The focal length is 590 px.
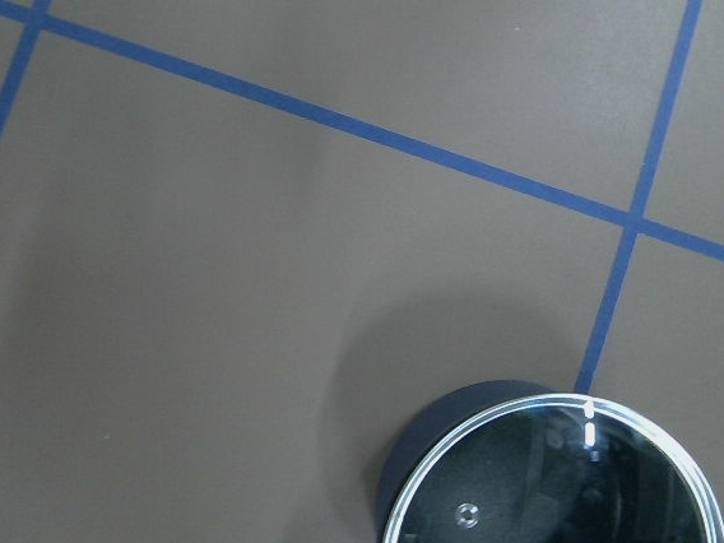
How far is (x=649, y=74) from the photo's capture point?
38.9 cm

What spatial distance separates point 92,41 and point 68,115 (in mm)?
49

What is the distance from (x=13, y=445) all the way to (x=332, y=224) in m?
0.24

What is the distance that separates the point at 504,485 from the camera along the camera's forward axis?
1.206 feet

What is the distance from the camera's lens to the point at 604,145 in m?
0.39

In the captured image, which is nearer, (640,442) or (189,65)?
(640,442)

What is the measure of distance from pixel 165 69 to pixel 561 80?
253 millimetres

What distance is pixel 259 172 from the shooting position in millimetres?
374

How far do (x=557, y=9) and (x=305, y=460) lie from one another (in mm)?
334

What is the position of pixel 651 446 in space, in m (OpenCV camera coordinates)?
(0.150, 0.091, 0.303)

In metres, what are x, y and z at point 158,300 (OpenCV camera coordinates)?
(-0.126, 0.018, 0.368)

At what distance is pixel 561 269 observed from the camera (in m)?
0.38

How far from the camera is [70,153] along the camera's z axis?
0.37m

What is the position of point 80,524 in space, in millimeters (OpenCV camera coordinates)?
(-171, 154, 361)

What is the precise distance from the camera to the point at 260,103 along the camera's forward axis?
37.5 cm

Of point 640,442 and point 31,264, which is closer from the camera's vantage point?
point 640,442

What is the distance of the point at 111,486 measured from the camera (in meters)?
0.36

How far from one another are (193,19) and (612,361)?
1.133 ft

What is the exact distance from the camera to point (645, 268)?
1.264 ft

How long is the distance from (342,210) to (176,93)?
0.13 meters
